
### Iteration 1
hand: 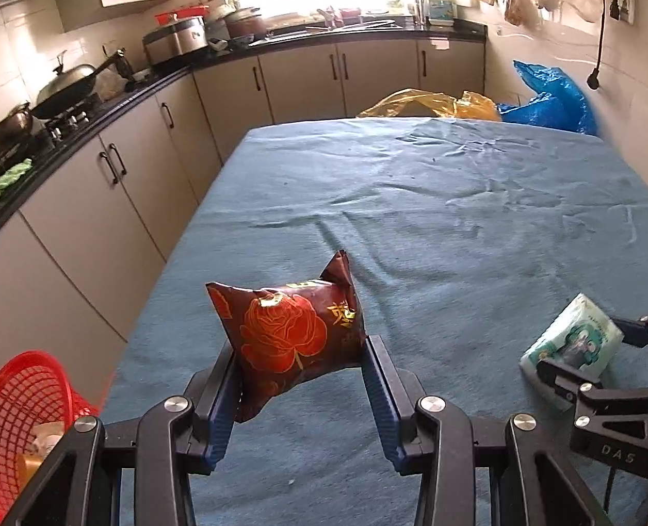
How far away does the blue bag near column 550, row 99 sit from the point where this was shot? 0.58 m

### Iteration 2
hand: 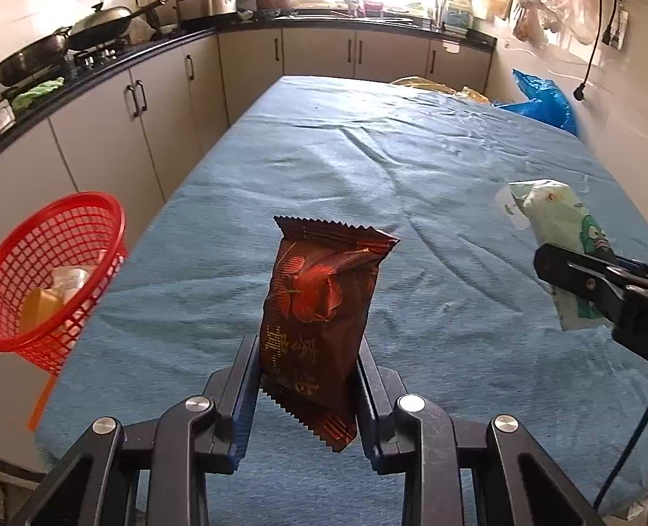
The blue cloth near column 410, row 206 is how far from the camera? 0.29 m
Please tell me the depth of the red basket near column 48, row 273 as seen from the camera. 0.29 m
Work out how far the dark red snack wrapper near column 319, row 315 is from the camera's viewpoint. 0.09 m
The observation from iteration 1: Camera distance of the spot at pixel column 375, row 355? 0.10 m

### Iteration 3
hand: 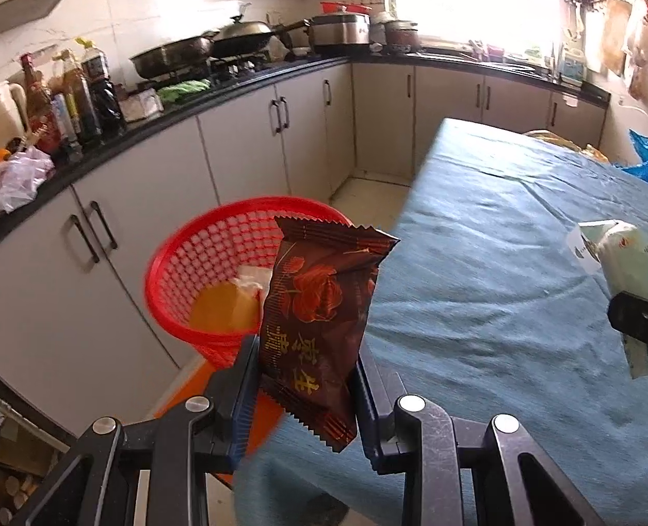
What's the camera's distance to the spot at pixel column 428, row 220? 0.32 m
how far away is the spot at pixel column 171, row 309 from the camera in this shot 0.28 m
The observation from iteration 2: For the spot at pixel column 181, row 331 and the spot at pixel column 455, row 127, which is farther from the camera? The spot at pixel column 455, row 127
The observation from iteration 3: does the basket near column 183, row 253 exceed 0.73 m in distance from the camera No
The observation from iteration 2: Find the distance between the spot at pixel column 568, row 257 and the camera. 0.12 m
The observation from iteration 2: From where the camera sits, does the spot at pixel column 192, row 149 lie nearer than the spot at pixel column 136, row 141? No
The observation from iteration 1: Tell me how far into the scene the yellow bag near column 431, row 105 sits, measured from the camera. 0.84 m
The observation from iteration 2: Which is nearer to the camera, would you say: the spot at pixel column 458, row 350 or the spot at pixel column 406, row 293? The spot at pixel column 458, row 350
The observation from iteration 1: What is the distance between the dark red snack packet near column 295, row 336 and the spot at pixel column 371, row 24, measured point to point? 1.76 m
